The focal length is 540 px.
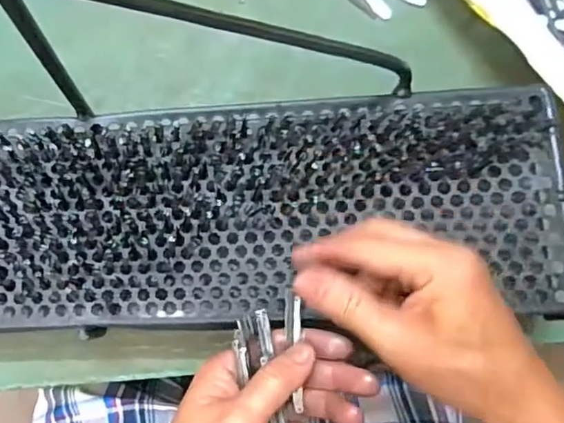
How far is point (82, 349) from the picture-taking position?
389 mm

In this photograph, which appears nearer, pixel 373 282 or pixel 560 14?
pixel 373 282

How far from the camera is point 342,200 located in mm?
365

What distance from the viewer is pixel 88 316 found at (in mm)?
331

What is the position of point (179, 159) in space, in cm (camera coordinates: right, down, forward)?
(-7.0, -3.4, 35.5)

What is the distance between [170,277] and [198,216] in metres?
0.045

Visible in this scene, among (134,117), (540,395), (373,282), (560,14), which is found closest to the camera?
(540,395)

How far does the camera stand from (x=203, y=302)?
34.3cm

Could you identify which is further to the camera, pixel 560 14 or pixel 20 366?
pixel 560 14

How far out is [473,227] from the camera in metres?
0.369

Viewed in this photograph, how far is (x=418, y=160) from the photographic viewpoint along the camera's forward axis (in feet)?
1.219

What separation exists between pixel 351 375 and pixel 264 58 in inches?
10.45

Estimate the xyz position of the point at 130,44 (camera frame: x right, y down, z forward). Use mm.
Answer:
(-124, -135, 428)

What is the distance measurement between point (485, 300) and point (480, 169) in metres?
0.122

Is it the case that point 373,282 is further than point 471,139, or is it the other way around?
point 471,139

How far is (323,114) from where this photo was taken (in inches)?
14.50

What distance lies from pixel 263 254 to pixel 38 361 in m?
0.196

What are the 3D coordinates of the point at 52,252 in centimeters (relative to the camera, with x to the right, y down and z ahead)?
(-15.3, 2.8, 33.7)

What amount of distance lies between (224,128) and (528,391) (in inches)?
8.70

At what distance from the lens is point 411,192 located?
370 millimetres

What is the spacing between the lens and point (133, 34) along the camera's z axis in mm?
428

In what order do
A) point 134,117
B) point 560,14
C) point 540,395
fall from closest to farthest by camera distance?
point 540,395 → point 134,117 → point 560,14

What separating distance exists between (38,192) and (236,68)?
19.6cm
